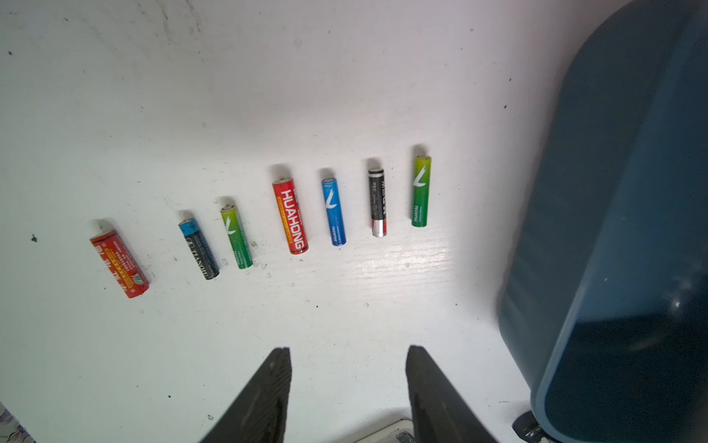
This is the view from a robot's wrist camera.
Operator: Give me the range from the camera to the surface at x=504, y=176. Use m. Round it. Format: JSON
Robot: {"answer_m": 0.16}
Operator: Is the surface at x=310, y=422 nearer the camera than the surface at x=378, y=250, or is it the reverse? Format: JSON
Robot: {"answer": "surface at x=378, y=250"}
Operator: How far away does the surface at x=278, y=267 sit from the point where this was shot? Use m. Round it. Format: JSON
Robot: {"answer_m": 0.19}
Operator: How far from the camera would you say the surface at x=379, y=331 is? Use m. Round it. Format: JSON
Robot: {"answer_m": 0.21}
